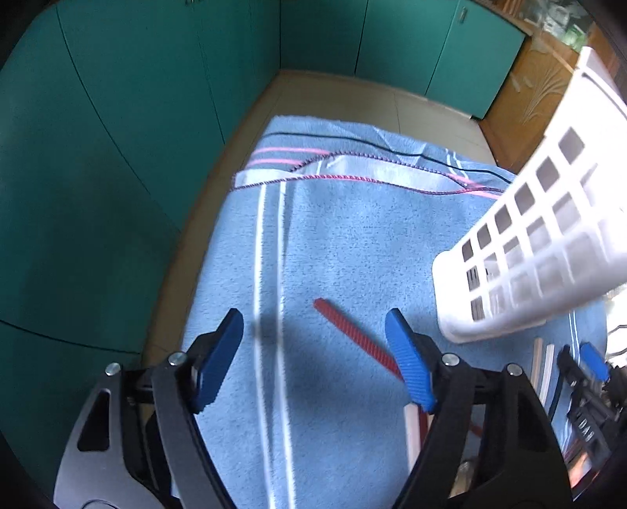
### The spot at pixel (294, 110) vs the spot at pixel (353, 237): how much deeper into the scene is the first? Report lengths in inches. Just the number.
31.6

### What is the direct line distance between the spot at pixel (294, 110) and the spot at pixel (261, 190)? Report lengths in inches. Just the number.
38.8

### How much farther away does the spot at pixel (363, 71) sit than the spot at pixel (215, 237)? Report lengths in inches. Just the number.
35.3

